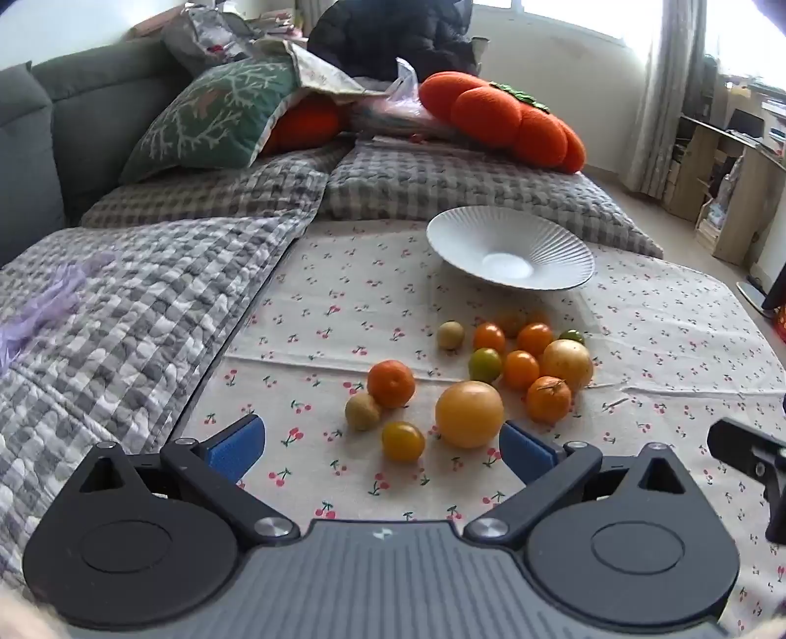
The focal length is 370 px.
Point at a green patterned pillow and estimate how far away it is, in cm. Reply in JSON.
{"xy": [222, 118], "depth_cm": 53.2}
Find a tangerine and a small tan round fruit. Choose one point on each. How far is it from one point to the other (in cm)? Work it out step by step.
Tangerine: at (391, 380), depth ≈ 27.7 cm
Small tan round fruit: at (361, 411), depth ≈ 26.6 cm
Offset across the image ≈ 3.1 cm
Depth offset = 27.7 - 26.6 = 1.1 cm
Distance = √(offset across the image² + depth offset²) = √(3.1² + 1.1²) = 3.3 cm
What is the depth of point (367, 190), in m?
0.544
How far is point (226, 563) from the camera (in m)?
0.048
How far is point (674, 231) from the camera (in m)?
1.648
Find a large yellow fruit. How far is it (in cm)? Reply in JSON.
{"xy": [470, 411], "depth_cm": 24.5}
